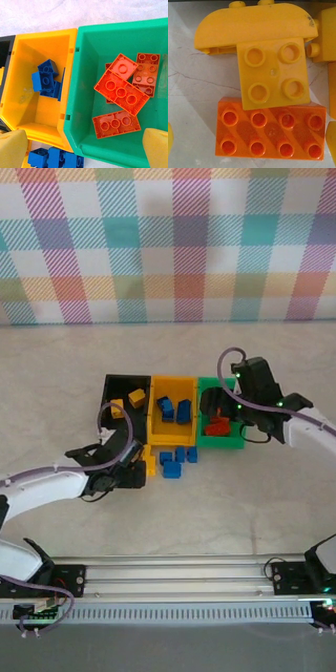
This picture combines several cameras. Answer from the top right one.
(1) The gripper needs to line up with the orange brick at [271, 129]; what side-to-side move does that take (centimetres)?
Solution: Roughly 1.2 centimetres right.
